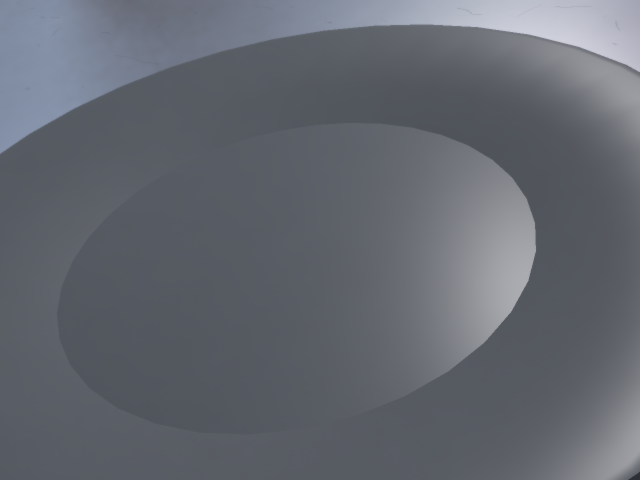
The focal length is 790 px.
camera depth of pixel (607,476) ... 15.1 cm
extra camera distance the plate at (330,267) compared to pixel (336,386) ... 3.9 cm
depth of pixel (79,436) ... 20.0 cm
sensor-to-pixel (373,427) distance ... 18.7 cm
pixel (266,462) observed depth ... 18.3 cm
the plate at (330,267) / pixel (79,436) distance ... 8.6 cm
